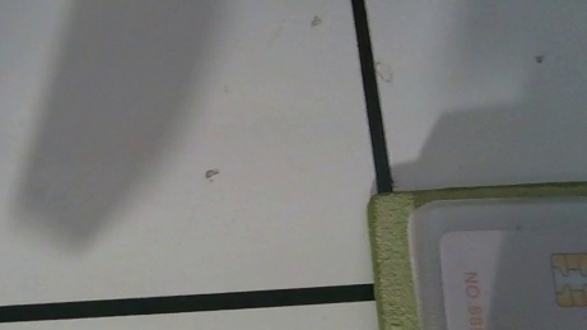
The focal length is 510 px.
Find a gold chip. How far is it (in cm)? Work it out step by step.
Position in the image: (576, 278)
Edges: (572, 253), (579, 306)
Span in the image = sqrt((579 - 572)^2 + (306 - 253)^2) = 53 px
True span ≈ 1.2 cm
Distance = focal length * true span / span in the image = 510 * 1.2 / 53 = 11.5 cm
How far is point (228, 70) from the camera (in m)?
0.130
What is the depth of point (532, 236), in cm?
11.1
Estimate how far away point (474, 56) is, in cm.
12.9
